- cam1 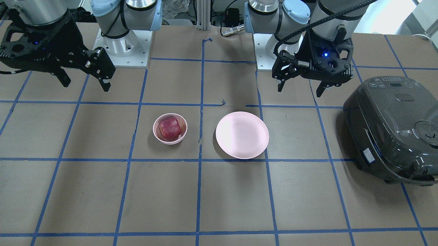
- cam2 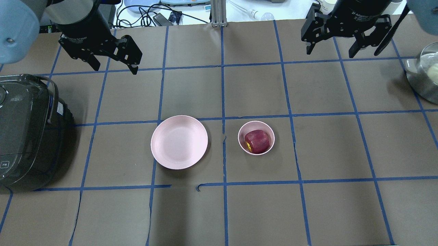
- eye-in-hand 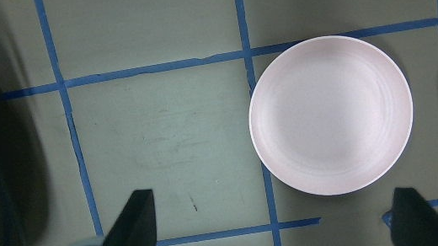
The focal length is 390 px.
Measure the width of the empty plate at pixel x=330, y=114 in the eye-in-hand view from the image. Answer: The empty plate at pixel x=330, y=114 in the eye-in-hand view: about 198 mm.
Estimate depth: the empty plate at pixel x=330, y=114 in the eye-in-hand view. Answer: Approximately 498 mm.
